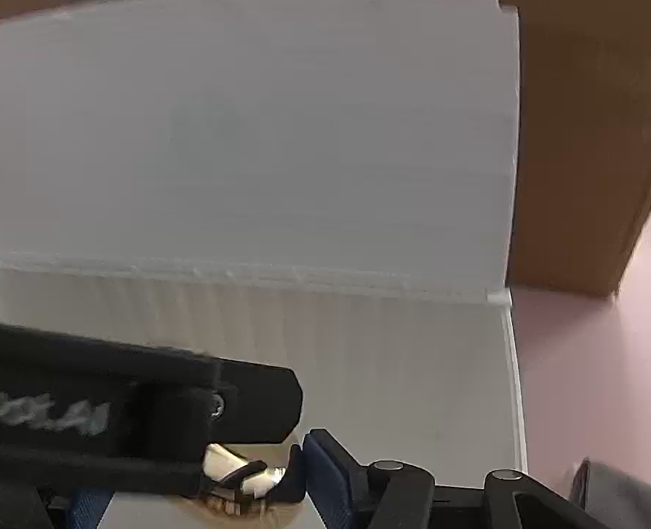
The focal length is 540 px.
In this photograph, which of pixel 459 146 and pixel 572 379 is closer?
pixel 459 146

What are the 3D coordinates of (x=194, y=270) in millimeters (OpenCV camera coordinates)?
(-53, 2, 217)

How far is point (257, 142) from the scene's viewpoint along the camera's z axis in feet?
0.656

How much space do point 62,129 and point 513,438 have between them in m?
0.200

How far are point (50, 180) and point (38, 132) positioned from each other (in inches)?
0.83

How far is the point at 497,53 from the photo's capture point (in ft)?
0.602

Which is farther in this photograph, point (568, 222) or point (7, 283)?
point (568, 222)

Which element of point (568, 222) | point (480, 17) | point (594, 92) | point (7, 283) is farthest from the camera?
point (568, 222)

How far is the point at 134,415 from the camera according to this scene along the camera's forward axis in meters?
0.070

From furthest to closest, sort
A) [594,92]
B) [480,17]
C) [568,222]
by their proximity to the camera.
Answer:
[568,222]
[594,92]
[480,17]

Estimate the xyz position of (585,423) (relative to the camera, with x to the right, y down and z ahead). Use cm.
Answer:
(14.0, 7.8, 25.5)

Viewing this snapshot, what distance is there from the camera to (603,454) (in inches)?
9.45

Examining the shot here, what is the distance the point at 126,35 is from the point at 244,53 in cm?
4.7

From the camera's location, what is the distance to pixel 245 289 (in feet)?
0.697

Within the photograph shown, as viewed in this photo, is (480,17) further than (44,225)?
No

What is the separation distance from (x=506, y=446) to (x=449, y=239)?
0.274 feet

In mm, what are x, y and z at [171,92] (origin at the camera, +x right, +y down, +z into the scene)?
(-56, -66, 194)

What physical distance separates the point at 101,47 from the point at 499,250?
0.566 ft

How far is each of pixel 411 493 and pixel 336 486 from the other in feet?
0.066

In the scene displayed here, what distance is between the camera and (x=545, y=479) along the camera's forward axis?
231 millimetres

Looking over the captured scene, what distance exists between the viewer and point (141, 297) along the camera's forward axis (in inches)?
8.57

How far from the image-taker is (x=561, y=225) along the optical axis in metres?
0.311

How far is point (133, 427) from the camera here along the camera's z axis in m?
0.070
